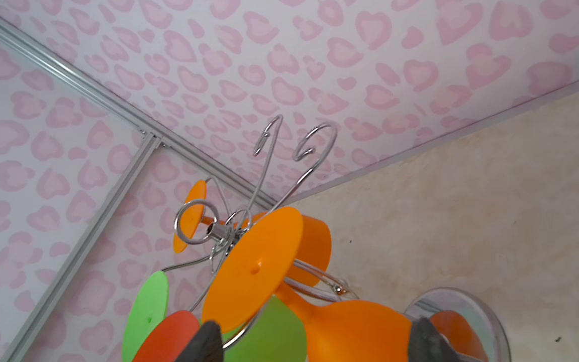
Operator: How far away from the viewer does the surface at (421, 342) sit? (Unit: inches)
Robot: About 3.4 inches from the camera.
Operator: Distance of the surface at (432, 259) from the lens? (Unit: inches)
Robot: About 20.0 inches.
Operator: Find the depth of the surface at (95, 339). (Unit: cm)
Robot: Roughly 79.1 centimeters.
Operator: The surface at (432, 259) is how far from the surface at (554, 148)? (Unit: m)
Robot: It's about 0.221 meters.
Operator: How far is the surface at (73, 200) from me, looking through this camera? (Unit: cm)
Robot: Somewhere near 81.5 centimeters.
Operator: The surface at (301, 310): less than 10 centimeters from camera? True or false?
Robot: False
